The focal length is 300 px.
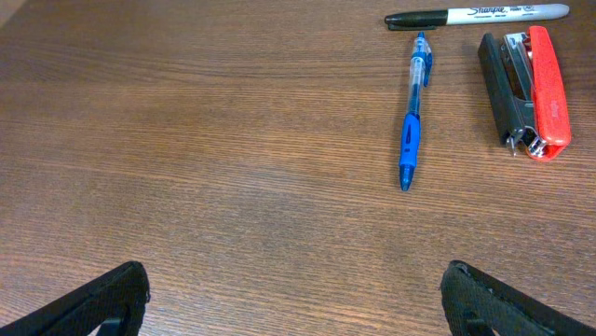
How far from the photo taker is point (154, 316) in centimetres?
19.0

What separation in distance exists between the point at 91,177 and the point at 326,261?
21.1 centimetres

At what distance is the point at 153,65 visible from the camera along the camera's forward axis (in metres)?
0.312

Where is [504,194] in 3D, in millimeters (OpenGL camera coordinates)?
(126, -16, -184)

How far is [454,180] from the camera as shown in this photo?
7.64 inches

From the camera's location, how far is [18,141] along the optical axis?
29.7 centimetres

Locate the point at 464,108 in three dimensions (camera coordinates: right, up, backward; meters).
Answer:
(0.119, 0.044, -0.217)

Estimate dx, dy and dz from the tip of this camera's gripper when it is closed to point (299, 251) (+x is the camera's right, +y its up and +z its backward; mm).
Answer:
(1, -18, -97)

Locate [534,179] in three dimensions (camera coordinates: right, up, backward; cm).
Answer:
(14.5, -0.7, -18.4)

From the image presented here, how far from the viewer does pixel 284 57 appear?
10.99 inches

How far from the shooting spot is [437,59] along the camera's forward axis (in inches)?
9.59

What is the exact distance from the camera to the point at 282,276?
0.187 m

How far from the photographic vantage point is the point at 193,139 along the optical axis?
0.253m

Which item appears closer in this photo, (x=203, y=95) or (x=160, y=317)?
(x=160, y=317)

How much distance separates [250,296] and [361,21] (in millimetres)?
253

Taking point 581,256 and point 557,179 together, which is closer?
point 581,256

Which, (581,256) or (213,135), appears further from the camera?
(213,135)

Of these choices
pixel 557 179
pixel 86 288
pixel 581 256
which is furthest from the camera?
pixel 557 179

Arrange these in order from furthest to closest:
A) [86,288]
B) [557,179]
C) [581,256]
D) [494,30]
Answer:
[494,30]
[557,179]
[581,256]
[86,288]

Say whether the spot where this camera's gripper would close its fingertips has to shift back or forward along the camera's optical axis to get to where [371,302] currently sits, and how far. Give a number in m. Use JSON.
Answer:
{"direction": "forward", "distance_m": 0.075}

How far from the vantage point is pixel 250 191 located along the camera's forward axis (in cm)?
21.9

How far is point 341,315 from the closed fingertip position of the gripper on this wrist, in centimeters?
9.3

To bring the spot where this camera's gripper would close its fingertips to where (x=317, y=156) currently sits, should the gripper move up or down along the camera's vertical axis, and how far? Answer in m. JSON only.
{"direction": "up", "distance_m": 0.043}

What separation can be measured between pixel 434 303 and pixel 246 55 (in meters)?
0.255

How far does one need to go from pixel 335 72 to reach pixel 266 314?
19.3cm

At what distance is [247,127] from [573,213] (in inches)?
8.74

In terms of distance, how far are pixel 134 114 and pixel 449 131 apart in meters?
0.270
